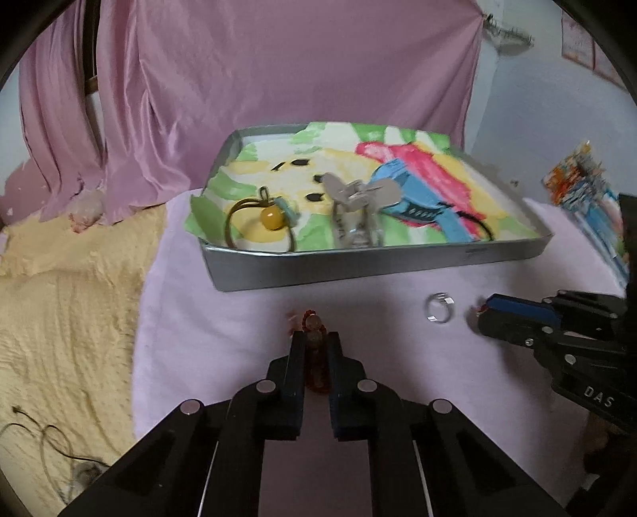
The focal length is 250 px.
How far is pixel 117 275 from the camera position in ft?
1.52

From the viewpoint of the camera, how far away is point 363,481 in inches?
3.31

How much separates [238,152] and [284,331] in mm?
242

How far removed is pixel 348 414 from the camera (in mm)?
69

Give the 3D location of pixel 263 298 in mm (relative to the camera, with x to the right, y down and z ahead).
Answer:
(-31, 13, 147)

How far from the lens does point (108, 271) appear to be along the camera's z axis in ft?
1.55

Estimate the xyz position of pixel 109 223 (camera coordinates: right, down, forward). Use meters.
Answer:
(-0.667, -0.175, 0.571)

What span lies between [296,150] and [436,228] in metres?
0.19

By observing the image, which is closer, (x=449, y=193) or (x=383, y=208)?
(x=383, y=208)

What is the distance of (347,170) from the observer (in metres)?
0.26

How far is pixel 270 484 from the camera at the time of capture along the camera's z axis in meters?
0.08

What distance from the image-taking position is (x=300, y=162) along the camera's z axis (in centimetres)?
26.5

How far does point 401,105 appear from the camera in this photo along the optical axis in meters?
0.77

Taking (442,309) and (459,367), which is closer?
(459,367)

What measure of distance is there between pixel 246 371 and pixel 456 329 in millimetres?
133

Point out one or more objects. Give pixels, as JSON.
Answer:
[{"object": "red cord bracelet", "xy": [312, 324]}, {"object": "yellow-bead hair tie", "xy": [271, 216]}]

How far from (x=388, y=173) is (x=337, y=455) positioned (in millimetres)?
197

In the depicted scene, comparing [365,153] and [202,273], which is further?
[365,153]
